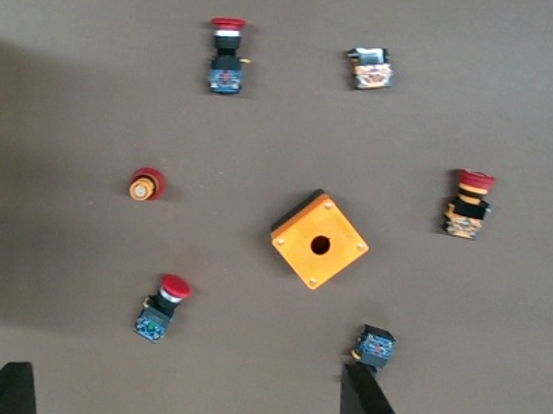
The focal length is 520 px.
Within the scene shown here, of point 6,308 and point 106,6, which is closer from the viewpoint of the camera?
point 106,6

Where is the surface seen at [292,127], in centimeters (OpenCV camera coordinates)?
(1.8, -9.2, 60.1)

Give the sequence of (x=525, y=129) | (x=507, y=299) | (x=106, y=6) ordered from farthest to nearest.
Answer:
(x=507, y=299)
(x=525, y=129)
(x=106, y=6)

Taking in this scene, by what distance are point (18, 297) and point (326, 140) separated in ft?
1.39

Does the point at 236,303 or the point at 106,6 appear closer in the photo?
the point at 106,6

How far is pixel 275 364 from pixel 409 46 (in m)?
0.41

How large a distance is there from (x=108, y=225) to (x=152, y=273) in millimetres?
80

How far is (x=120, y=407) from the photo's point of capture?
66.6cm

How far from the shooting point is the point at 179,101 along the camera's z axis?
1.926ft

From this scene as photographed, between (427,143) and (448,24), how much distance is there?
131 mm

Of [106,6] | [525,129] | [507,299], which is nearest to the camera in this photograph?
[106,6]

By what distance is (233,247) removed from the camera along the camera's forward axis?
0.63m

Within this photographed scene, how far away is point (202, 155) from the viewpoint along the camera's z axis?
602 millimetres

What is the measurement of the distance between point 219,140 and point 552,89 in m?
0.38

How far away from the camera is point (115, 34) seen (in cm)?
56.7

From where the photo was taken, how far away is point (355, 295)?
0.65 m

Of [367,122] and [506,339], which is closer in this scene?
[367,122]

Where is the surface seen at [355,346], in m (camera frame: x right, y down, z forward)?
(0.098, 0.174, 0.664)

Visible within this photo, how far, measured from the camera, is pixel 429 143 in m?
0.61

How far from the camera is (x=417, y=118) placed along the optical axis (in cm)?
60.8

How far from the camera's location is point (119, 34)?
0.57 metres

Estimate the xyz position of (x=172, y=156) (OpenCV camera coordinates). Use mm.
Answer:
(-121, -59, 600)

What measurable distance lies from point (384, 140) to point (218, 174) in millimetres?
194
